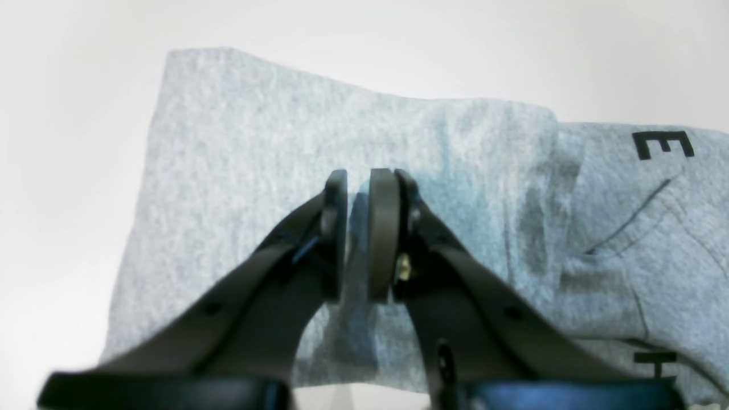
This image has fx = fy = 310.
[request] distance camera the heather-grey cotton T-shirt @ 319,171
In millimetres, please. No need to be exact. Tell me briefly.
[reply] It's 166 mm away.
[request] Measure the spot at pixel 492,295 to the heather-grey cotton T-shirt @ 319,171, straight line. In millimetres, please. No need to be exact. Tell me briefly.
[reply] Approximately 120 mm.
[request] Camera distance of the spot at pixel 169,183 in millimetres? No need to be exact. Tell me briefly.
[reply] Maybe 153 mm.
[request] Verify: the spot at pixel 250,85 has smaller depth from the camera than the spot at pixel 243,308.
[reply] no
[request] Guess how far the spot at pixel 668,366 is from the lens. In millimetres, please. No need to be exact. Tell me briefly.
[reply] Roughly 162 mm.
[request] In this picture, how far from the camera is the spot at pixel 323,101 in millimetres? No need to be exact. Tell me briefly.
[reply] Maybe 178 mm.
